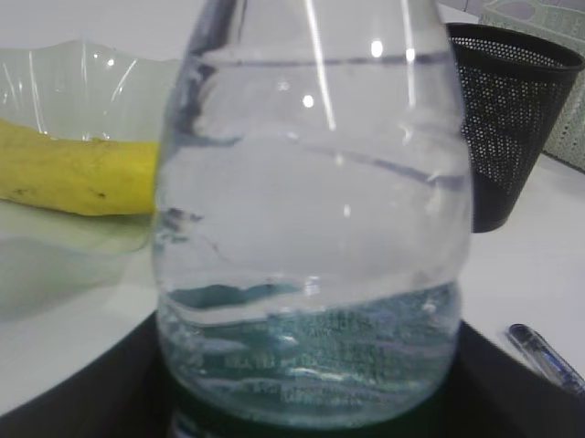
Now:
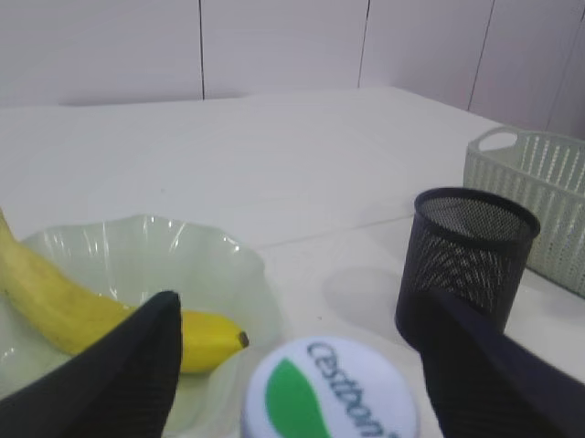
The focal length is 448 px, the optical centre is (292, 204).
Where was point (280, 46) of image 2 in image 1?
out of view
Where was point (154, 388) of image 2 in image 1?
on the gripper
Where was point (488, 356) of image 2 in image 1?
on the gripper
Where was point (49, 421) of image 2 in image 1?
on the gripper
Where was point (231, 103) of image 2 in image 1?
out of view
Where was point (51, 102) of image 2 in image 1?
out of view
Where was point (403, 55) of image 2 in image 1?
out of view
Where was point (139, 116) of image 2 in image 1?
out of view
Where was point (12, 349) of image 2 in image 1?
out of view
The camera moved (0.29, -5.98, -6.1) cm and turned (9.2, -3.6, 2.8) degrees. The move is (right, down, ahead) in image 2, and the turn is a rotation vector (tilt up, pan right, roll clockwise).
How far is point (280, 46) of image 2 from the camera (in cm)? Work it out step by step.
In image 1: out of view, so can't triangulate
Depth ≈ 95.3 cm
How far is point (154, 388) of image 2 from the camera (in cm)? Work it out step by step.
In image 1: it moves with the camera, so can't triangulate
Depth ≈ 10.0 cm
